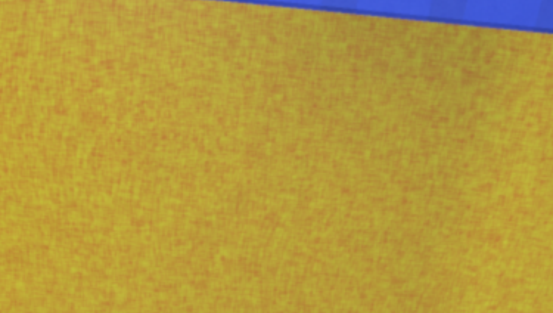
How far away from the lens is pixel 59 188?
3.145 feet

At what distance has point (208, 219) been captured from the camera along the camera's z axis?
999 mm

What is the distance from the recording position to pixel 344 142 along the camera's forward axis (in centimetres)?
98.8

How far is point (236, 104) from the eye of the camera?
0.953 m

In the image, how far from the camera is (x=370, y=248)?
1.042 meters

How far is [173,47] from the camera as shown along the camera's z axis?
91.9 cm
